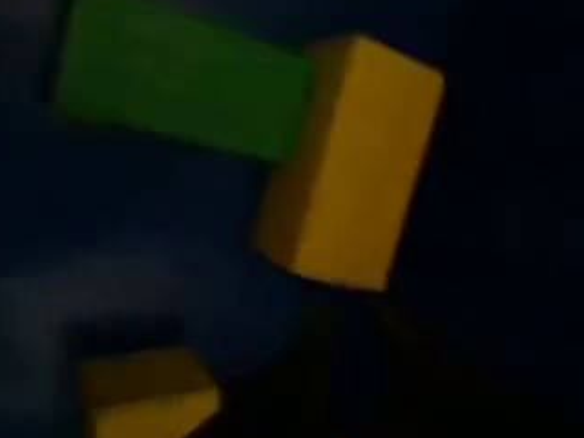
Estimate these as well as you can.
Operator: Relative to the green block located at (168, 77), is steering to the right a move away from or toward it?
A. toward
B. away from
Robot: B
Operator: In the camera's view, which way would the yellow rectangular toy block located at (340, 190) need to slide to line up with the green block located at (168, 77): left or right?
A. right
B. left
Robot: B
